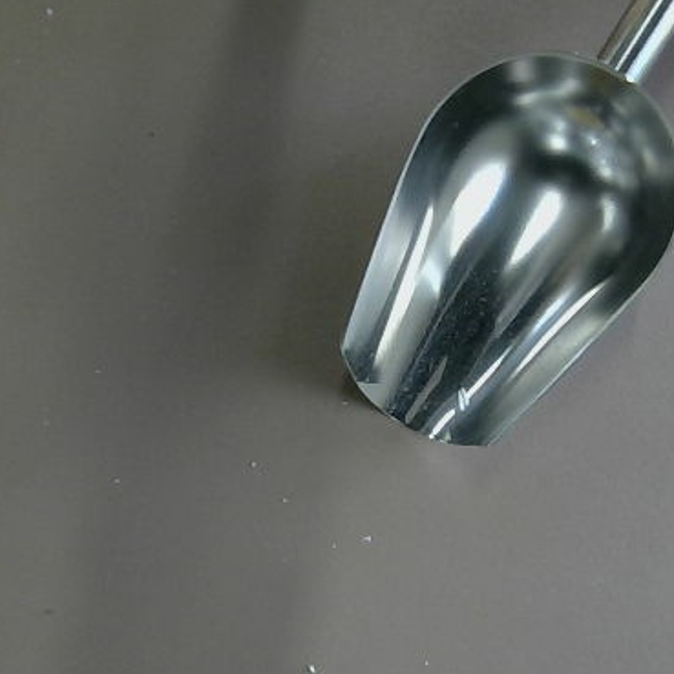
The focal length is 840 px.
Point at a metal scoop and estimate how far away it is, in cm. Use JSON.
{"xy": [530, 221], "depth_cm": 31.4}
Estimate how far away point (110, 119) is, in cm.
33.8
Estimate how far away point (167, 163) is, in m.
0.338
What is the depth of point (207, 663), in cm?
33.3
